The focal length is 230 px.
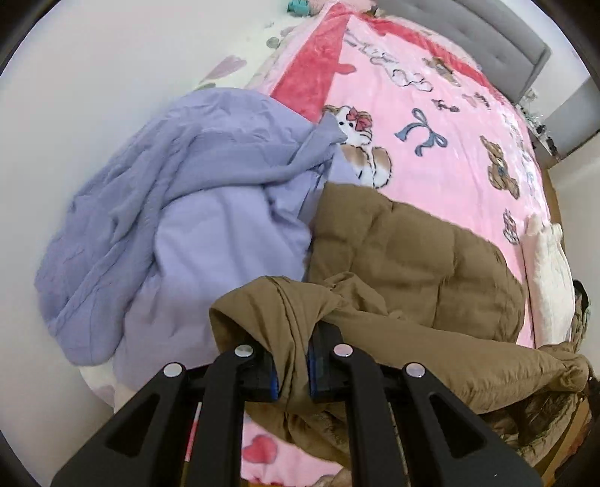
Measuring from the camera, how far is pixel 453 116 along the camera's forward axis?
0.51m

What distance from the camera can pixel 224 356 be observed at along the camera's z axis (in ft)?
0.23

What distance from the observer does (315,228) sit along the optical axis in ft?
0.90

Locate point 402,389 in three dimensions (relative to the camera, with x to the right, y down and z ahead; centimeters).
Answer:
(3.5, 4.6, 6.0)

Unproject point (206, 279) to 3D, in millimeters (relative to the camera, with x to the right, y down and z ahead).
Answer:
(-104, 33, 249)

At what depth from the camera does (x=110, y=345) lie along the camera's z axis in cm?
22.4

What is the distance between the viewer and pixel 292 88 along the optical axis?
43.6 cm

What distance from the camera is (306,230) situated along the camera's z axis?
289mm

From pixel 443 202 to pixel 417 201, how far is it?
0.254ft

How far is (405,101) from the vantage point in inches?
19.08

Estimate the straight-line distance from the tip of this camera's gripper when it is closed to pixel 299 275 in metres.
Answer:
0.14

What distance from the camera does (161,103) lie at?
393 mm

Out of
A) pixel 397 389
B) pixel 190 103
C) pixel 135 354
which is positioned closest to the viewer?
pixel 397 389

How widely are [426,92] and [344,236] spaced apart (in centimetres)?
67.3

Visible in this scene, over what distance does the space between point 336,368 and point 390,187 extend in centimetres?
40.8

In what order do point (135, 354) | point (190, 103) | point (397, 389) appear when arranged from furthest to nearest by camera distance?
1. point (190, 103)
2. point (135, 354)
3. point (397, 389)

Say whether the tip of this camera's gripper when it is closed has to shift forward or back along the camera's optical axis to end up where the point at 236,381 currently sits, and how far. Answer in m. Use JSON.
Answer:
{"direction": "back", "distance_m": 0.070}

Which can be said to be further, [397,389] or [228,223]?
[228,223]

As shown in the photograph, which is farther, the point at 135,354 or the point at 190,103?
the point at 190,103

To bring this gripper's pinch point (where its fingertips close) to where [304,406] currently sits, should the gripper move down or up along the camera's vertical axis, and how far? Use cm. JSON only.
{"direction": "down", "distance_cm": 2.6}

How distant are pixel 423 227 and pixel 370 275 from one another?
0.10 metres

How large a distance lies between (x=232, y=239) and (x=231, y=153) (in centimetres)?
11.4

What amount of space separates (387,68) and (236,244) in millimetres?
728

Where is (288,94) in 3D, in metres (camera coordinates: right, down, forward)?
(-0.018, -0.350, 0.430)

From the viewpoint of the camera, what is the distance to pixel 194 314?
238 mm

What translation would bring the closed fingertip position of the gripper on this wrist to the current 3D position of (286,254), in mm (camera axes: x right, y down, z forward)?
(-12, -29, 136)

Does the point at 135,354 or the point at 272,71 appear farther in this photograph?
the point at 272,71
